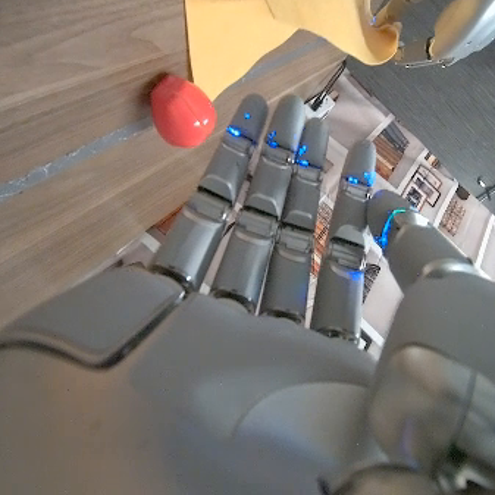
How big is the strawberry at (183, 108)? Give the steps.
Real size ≈ 5.6 cm
Endpoints: (158, 133), (202, 90)
Size in pixels = √((202 − 158)² + (133 − 90)²) = 62 px
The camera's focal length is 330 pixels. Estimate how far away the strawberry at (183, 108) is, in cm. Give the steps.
Distance from the camera = focal length × real size / size in pixels = 330 × 5.6 / 62 = 29.8 cm
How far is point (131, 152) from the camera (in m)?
0.371
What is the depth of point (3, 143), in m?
0.223
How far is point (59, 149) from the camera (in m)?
0.272
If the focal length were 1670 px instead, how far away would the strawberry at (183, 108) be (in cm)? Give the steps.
Distance from the camera = focal length × real size / size in pixels = 1670 × 5.6 / 62 = 150.8 cm
